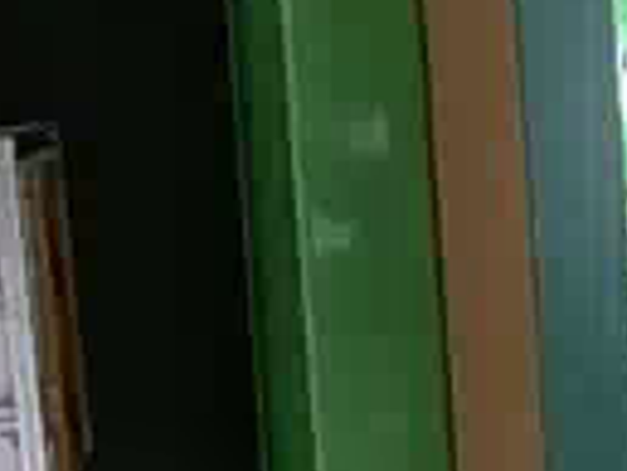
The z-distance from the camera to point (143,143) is 120.6 centimetres.
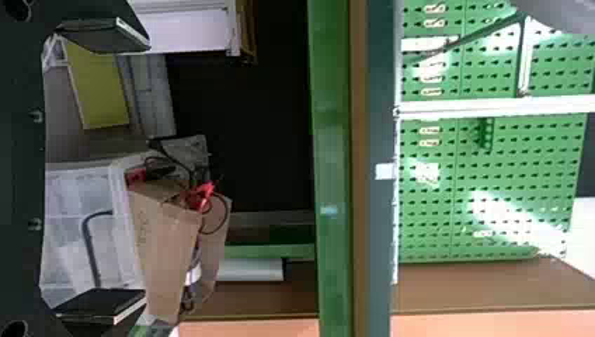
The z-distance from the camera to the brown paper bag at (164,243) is 72.4 centimetres.
